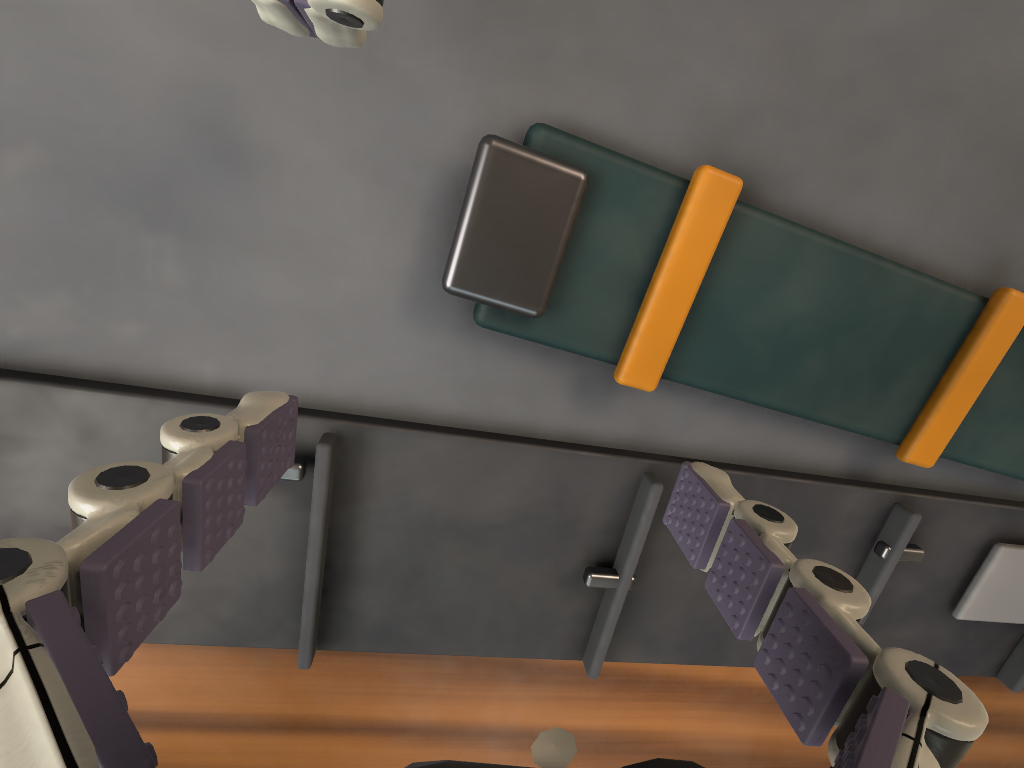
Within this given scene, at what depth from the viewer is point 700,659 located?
263 mm

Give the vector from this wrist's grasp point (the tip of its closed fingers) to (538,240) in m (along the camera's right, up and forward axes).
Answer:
(0.015, 0.074, 0.021)

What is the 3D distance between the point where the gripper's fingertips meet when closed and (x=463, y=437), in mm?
54

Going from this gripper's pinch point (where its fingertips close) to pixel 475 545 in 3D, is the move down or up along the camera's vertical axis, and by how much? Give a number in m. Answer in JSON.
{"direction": "down", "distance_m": 0.049}

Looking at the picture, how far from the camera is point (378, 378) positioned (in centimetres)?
19.5

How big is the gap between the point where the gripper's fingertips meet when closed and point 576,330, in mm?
68

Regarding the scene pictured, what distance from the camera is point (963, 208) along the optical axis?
0.670ft

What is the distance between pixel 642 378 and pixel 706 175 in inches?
3.00

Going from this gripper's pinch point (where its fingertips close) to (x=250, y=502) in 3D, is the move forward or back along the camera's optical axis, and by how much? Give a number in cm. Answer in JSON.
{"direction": "back", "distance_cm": 2.6}

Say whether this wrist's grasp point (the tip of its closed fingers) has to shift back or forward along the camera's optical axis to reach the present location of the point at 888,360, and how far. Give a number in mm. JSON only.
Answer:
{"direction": "forward", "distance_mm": 65}

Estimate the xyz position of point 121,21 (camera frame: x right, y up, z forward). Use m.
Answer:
(-0.119, 0.110, 0.147)

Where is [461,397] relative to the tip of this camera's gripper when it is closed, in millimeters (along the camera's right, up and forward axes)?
(-15, 18, 55)

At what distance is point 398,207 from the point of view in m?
0.175

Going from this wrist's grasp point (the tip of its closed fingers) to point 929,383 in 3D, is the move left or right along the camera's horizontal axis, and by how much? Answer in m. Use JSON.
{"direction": "right", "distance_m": 0.196}

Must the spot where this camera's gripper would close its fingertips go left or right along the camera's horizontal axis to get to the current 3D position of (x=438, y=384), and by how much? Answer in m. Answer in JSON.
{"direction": "left", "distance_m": 0.024}

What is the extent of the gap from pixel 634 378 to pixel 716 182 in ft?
0.248

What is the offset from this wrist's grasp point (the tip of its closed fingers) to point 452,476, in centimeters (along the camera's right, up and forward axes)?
(-1.9, -1.5, 5.7)

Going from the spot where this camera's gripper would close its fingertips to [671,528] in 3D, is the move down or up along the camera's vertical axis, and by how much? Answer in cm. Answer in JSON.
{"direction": "down", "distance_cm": 2.1}

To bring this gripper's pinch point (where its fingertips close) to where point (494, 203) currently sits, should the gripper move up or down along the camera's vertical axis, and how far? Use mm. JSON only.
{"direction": "up", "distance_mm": 84}

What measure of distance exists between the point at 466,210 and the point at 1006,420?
274mm
